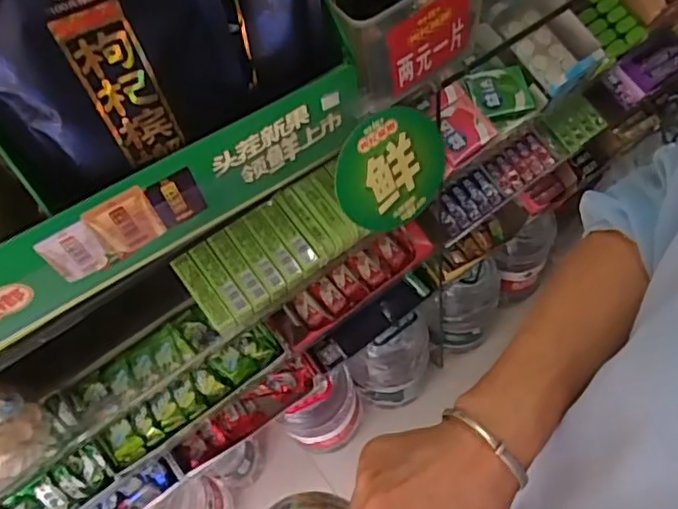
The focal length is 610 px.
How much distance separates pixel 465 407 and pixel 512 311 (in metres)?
1.089

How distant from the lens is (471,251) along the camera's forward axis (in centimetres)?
102.8

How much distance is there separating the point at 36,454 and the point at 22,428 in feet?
0.134

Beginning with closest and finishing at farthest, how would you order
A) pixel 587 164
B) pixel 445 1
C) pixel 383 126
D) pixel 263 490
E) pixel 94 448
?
pixel 383 126 → pixel 445 1 → pixel 94 448 → pixel 587 164 → pixel 263 490

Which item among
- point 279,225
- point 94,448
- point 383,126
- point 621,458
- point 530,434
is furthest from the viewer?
point 94,448

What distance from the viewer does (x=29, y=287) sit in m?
0.461

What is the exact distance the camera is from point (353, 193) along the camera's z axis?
0.460 m

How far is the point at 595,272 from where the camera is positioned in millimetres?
351

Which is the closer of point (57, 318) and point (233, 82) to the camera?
point (233, 82)

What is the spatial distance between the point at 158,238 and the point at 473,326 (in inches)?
33.17

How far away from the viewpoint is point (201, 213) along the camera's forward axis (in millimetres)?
505

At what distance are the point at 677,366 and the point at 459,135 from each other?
1.752 feet

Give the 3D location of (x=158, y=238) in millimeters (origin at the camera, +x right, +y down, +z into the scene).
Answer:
(-141, -13, 500)

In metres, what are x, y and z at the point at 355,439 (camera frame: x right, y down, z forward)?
(0.039, 0.392, 1.309)

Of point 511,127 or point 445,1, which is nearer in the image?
point 445,1

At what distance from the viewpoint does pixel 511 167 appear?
0.922 m

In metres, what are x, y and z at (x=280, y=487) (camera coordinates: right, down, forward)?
(-0.117, 0.483, 1.298)

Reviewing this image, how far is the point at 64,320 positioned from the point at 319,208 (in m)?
0.284

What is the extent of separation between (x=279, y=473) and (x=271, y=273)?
2.553 ft

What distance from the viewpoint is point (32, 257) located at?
0.442 m

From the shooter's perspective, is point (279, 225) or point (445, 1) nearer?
point (445, 1)

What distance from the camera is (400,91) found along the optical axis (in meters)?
0.565

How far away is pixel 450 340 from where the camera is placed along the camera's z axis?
125.0 cm
